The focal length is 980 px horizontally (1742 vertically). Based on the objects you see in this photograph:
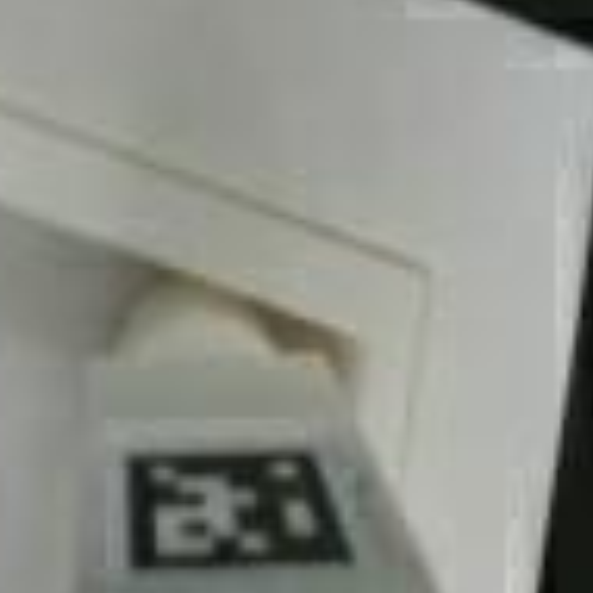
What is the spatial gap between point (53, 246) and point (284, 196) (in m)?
0.043

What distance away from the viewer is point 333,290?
133 millimetres

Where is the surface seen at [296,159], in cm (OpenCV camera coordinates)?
(0.0, -1.0, 13.1)

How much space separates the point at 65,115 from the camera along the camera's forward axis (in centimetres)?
12.6

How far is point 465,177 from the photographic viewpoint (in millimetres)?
134

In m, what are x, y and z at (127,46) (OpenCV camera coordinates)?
(-0.022, -0.018, 0.126)

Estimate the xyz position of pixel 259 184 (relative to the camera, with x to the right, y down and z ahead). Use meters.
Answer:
(-0.005, -0.008, 0.130)

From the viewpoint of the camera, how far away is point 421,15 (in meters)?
0.131

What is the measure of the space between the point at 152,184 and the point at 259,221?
14 mm

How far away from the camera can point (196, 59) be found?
0.128m

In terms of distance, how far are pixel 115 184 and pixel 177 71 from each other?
1.2cm

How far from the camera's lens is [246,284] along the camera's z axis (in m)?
0.131

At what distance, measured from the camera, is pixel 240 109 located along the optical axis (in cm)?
12.9

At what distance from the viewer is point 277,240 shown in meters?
0.131

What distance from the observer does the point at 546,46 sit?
5.30 inches
